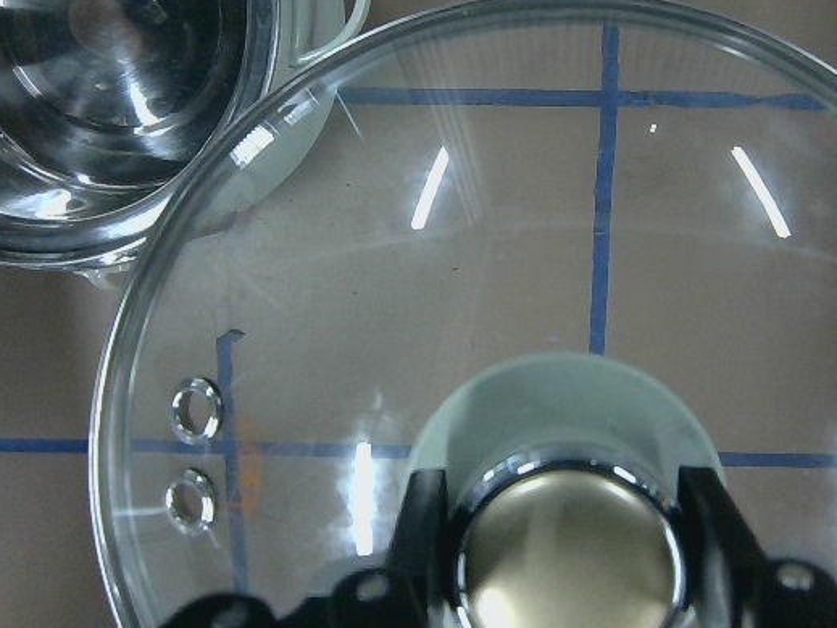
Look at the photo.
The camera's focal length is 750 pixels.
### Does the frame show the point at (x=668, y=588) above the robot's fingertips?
No.

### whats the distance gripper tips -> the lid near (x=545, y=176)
Something like 31.3 cm.

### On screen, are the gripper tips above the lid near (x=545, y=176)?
No.

